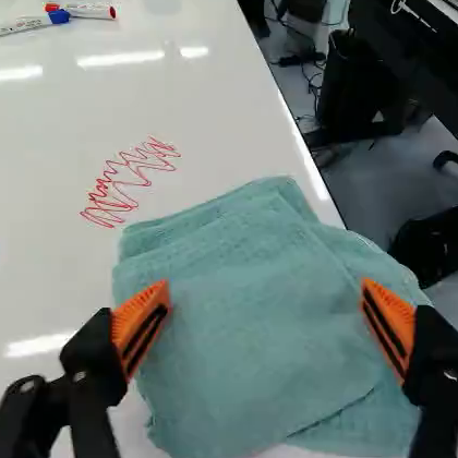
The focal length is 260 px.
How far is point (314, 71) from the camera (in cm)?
173.4
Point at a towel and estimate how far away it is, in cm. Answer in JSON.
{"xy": [252, 366], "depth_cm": 16.1}
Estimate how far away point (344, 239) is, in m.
0.203
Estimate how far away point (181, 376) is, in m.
0.159
